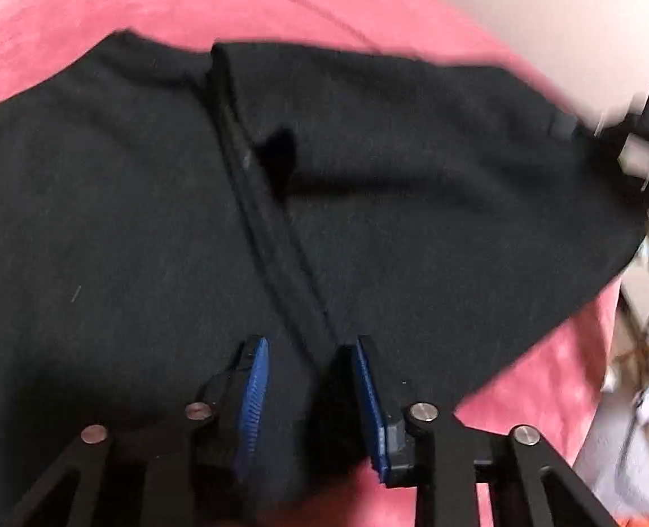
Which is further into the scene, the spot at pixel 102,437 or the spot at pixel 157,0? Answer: spot at pixel 157,0
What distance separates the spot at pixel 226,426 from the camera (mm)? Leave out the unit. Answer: 72
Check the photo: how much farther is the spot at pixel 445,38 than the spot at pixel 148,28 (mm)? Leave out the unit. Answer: 338
